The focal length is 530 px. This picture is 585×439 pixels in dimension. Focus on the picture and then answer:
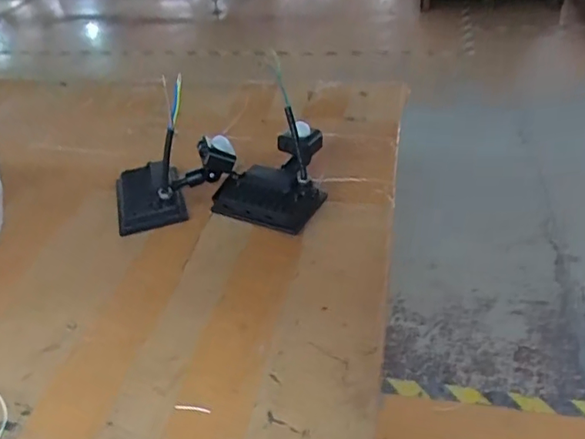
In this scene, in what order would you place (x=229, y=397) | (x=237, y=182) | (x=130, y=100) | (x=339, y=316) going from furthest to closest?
(x=130, y=100) → (x=237, y=182) → (x=339, y=316) → (x=229, y=397)

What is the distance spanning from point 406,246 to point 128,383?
3.908ft

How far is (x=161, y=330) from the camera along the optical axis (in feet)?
1.52

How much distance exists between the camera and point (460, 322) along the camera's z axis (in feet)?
4.90

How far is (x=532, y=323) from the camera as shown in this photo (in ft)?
4.85

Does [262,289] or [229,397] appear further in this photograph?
[262,289]

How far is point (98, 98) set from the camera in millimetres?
862

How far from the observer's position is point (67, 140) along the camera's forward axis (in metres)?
0.75

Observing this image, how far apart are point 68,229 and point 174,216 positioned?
123mm

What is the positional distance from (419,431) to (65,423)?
3.216 ft

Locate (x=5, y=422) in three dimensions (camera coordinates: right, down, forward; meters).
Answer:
(-0.217, 0.153, 0.403)

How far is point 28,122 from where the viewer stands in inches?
30.80

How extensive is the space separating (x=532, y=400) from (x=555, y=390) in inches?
2.77

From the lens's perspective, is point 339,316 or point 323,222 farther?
point 323,222

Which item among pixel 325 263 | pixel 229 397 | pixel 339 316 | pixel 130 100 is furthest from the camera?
pixel 130 100

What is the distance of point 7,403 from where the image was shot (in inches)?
16.31

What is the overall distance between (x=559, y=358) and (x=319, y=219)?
112.6cm

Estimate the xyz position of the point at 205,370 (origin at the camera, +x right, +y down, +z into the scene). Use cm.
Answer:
(-7.0, 12.1, 42.6)

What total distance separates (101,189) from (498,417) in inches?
41.82

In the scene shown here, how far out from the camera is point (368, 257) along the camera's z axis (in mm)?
512

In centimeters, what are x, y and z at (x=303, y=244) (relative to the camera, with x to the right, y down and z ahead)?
(1.1, 2.5, 53.2)

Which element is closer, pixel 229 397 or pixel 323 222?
pixel 229 397

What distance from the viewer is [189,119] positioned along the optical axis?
0.75 metres
